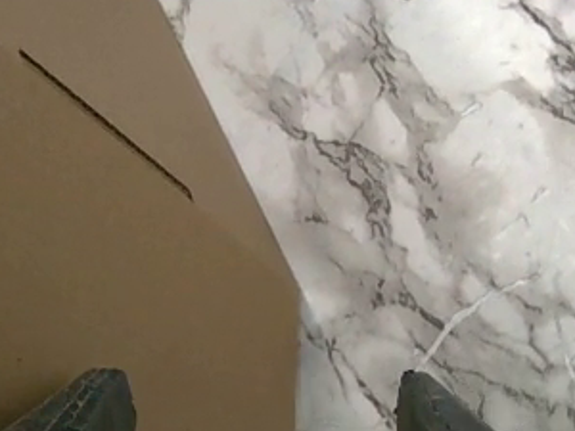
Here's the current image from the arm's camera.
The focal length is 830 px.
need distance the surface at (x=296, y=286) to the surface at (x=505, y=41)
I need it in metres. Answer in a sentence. The Euclidean distance from the surface at (x=296, y=286) to the surface at (x=505, y=41) measures 0.097 metres.
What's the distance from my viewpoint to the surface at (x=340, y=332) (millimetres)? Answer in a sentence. The surface at (x=340, y=332) appears at a camera distance of 241 millimetres.
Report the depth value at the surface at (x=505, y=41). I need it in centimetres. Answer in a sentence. In camera coordinates, the surface at (x=505, y=41) has a depth of 25.4 centimetres.
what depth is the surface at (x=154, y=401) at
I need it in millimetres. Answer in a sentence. The surface at (x=154, y=401) is at a depth of 167 millimetres.
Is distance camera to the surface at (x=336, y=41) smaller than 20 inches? Yes
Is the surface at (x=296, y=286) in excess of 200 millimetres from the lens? Yes
